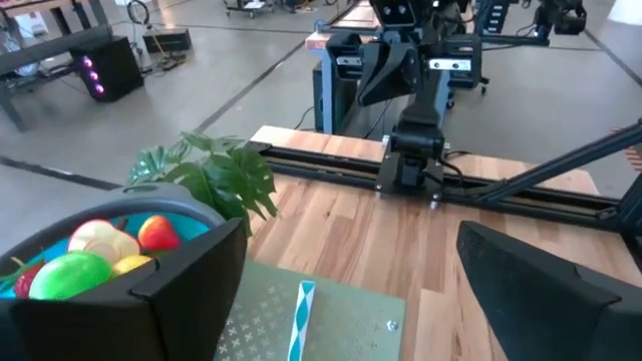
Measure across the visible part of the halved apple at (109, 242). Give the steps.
Actual span ≈ 5.7 cm
Edge pixels: (74, 231), (140, 253)
Span in the image = √((140 - 74)² + (253 - 231)²) = 70 px
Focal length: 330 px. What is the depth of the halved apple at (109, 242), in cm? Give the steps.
Distance = focal length · actual span / span in the image = 330 · 5.7 / 70 = 26.9 cm
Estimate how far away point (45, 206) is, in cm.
200.8
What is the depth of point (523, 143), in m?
2.327
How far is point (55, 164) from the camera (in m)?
2.344
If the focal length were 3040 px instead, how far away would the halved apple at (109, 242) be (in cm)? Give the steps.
Distance = focal length · actual span / span in the image = 3040 · 5.7 / 70 = 247.5 cm
